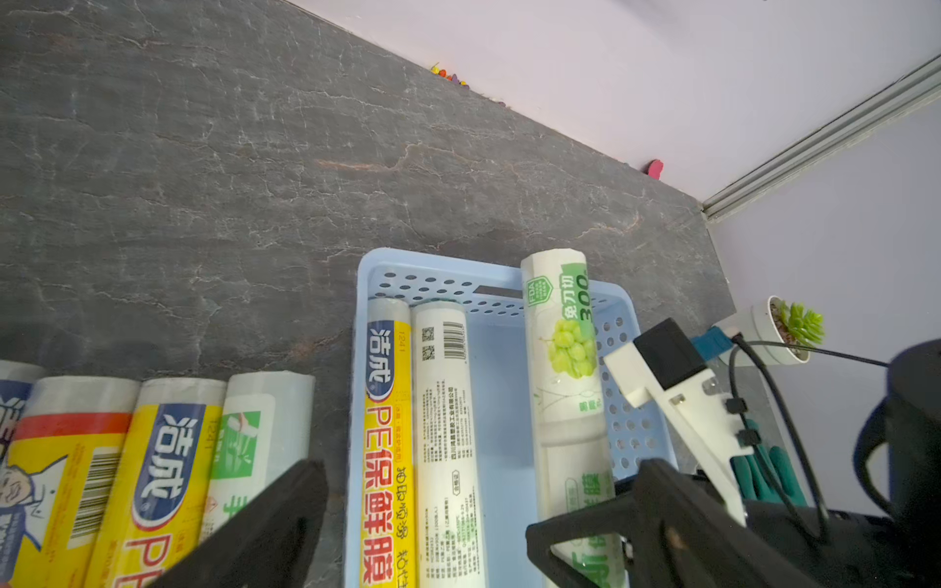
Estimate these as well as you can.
Is the basket near (x=409, y=276) within 0.1 m of the gripper's fingertips by straight-line distance? True or false? Answer: false
Is the direct distance between the plastic wrap roll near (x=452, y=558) and the gripper's fingertips over 0.2 m? True or false? Answer: false
